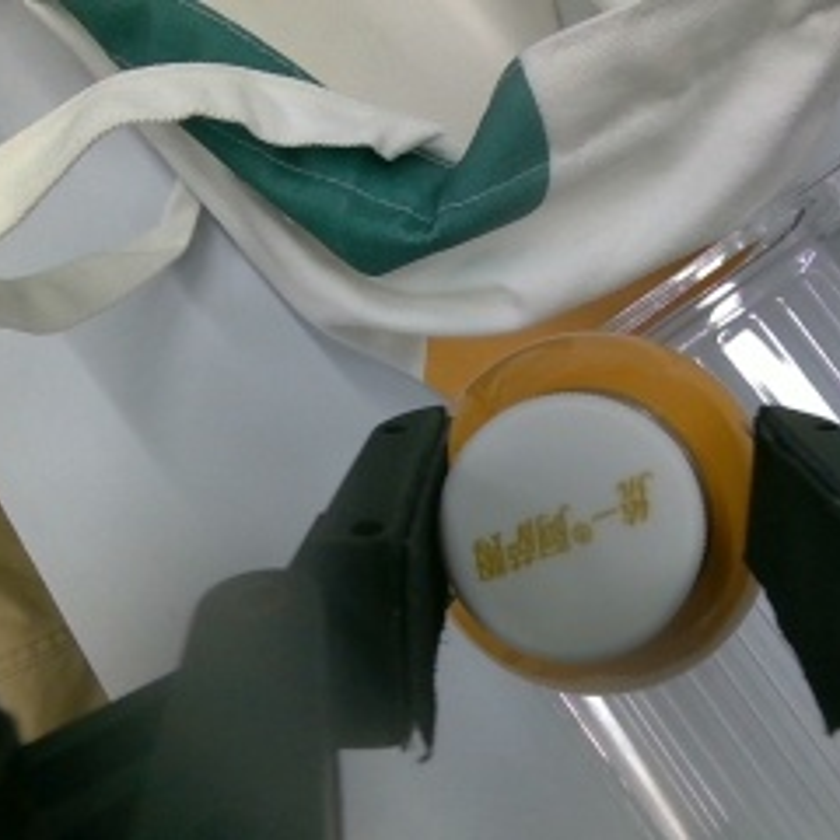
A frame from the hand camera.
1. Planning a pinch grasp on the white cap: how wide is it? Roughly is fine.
25 millimeters.
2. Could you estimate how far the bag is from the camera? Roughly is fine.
173 millimeters.
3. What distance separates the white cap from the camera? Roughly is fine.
72 millimeters.
